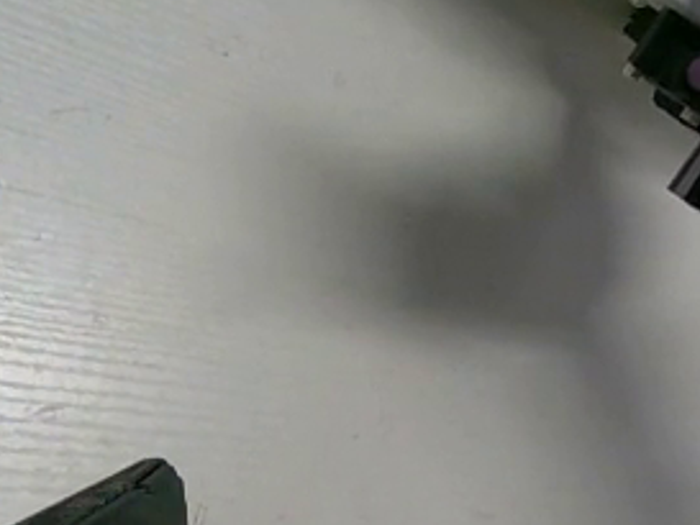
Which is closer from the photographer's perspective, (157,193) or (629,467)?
(157,193)

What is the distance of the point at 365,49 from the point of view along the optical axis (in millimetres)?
360

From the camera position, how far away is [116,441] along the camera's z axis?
0.276 metres

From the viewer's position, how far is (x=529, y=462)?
1.165 feet

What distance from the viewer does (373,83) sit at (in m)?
0.359

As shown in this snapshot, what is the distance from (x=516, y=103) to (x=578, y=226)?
2.13 inches

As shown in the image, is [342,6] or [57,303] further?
[342,6]

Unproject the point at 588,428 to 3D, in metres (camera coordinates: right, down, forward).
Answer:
(0.092, 0.064, 0.376)

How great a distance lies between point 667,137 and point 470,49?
0.381 feet

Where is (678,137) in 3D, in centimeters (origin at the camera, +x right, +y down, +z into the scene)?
(15.1, -5.8, 45.4)

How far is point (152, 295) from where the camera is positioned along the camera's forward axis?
29.3 centimetres

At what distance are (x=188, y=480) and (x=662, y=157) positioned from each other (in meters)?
0.268

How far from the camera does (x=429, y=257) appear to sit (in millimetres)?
354

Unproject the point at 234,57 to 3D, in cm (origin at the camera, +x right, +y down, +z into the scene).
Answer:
(-3.4, -6.3, 32.9)

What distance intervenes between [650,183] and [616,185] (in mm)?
23

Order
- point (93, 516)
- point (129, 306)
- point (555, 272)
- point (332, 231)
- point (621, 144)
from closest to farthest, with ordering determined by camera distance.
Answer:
point (93, 516)
point (129, 306)
point (332, 231)
point (555, 272)
point (621, 144)

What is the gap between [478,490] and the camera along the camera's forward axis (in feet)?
1.112

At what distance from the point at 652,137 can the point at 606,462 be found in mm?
153

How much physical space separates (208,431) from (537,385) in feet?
0.434

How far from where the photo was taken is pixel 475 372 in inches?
13.84

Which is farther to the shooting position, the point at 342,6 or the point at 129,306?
the point at 342,6

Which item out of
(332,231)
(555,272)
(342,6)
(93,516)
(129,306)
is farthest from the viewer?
(555,272)

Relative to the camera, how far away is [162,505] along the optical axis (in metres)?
0.142
